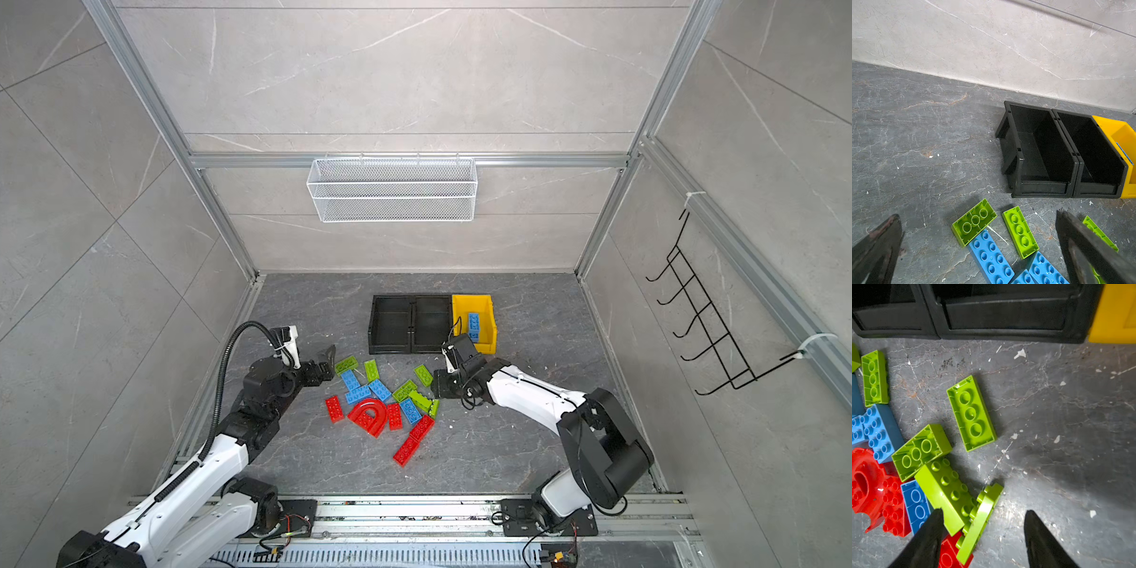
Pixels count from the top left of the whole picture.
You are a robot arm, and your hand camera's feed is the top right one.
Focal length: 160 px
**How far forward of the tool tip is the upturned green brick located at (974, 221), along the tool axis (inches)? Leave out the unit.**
4.0

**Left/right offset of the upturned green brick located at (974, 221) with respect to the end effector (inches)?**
left: 0.3

